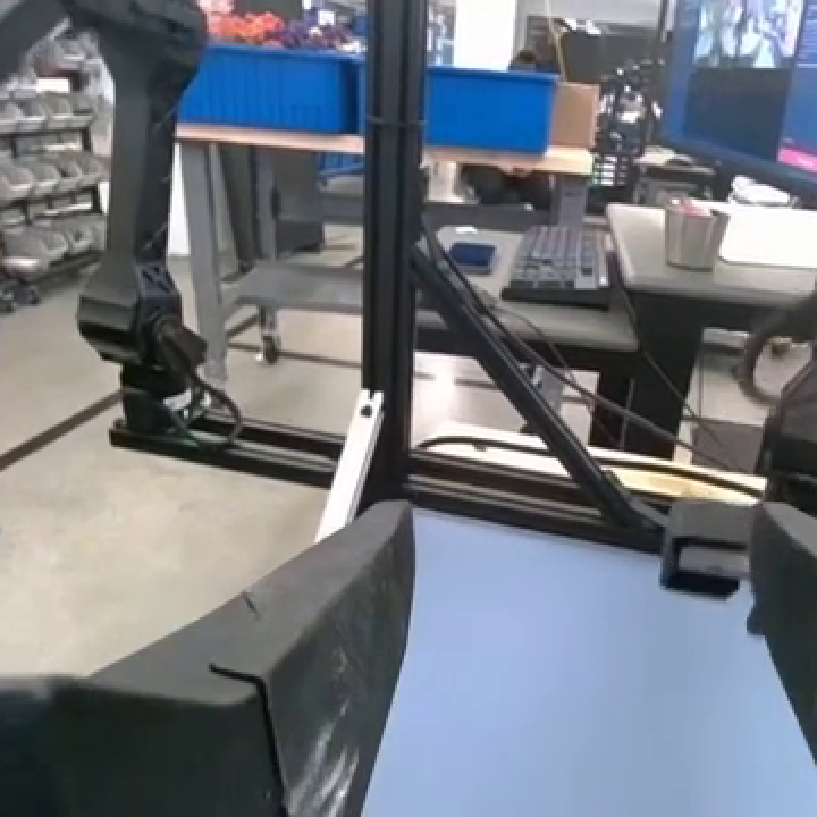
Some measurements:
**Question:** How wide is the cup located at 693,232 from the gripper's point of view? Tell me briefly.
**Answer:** The cup located at 693,232 measures 7.3 cm across.

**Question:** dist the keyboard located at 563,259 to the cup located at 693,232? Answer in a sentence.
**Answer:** In the real scene, the keyboard located at 563,259 and the cup located at 693,232 are separated by 26.0 cm, point to point.

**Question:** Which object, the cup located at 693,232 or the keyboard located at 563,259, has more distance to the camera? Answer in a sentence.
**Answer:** Out of the cup located at 693,232 and the keyboard located at 563,259, the one further from the camera is the keyboard.

